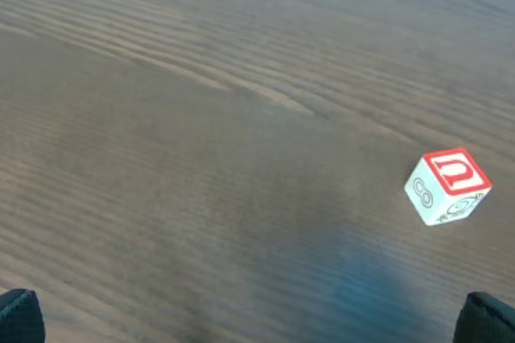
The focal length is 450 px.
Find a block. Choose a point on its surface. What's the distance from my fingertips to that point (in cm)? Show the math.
Where the fingertips would meet: pixel (241, 316), depth ~ 9.5 cm
Block: pixel (447, 183), depth ~ 24.9 cm
Forward = object depth - fingertip depth = 24.9 - 9.5 = 15.4 cm
Right of the fingertips ~ 11.2 cm
Down from the fingertips ~ -1.8 cm
Distance = sqrt(forward**2 + right**2 + down**2) = sqrt(15.4**2 + 11.2**2 + (-1.8)**2) = 19.1 cm
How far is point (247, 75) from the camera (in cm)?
33.6
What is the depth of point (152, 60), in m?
0.34
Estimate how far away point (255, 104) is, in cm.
31.6
